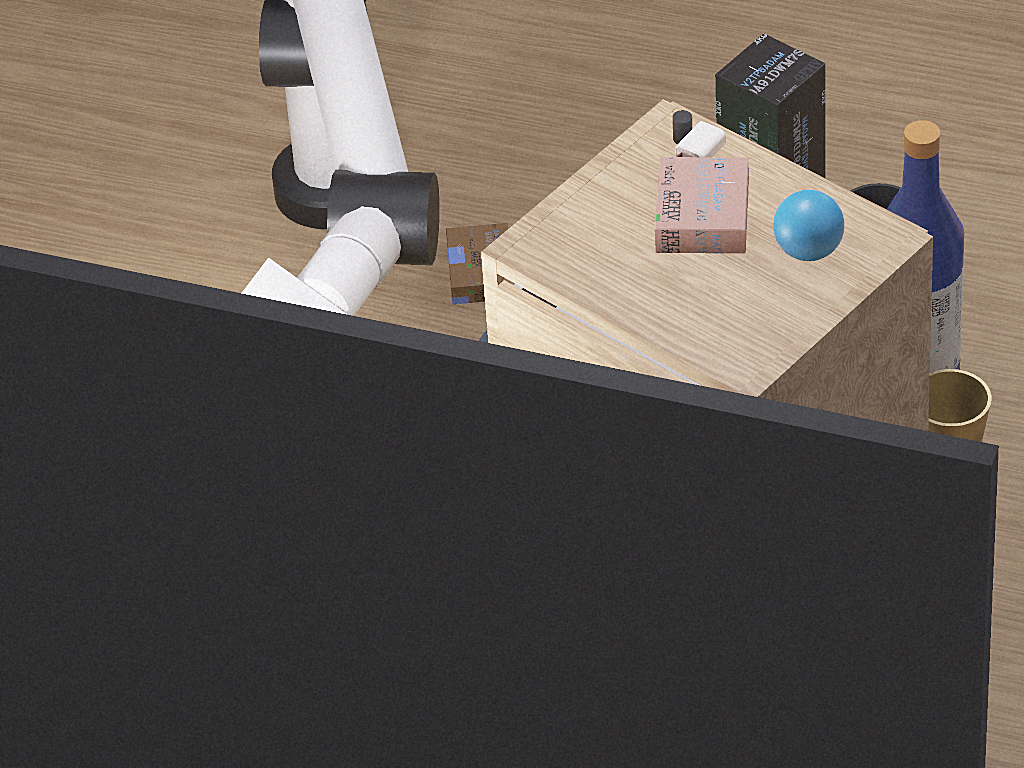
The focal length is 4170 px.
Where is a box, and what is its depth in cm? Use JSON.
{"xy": [702, 205], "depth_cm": 333.8}
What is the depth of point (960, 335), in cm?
365.1
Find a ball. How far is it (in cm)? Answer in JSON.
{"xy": [808, 225], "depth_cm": 328.4}
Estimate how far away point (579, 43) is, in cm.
406.8
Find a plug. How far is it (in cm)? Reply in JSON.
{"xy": [701, 141], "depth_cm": 340.6}
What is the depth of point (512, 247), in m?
3.354
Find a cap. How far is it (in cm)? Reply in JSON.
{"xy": [681, 125], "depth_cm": 341.5}
